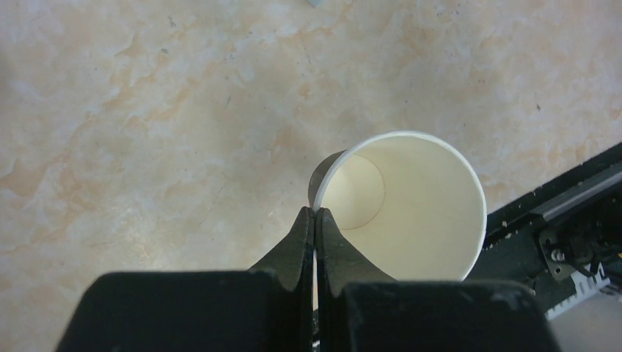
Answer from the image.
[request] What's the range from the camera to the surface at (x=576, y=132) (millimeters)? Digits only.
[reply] 365
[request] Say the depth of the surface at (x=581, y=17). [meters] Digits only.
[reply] 0.347
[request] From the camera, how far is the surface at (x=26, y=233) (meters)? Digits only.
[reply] 0.278
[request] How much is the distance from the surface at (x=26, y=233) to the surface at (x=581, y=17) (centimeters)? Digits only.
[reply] 59.9
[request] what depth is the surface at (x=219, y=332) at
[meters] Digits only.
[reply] 0.030
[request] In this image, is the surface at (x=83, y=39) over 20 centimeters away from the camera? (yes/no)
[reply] yes
